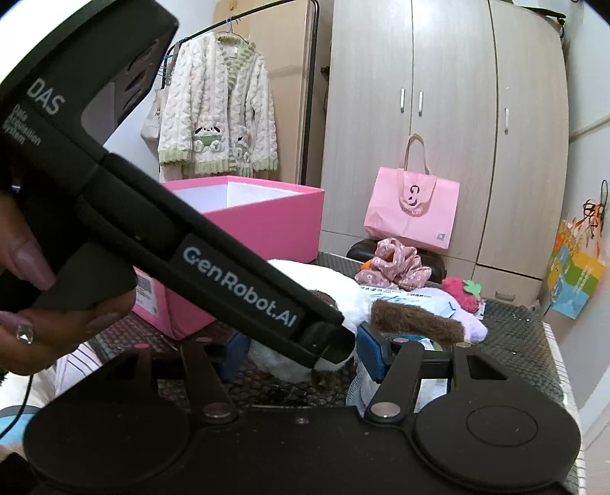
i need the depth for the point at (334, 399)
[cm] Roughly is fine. 19 cm or so.
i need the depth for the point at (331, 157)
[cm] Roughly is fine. 112 cm or so.
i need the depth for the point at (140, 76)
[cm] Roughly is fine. 8 cm or so.
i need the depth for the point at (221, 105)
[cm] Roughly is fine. 99 cm or so.
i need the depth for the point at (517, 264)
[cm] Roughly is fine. 91 cm or so.
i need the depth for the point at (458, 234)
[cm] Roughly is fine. 99 cm or so.
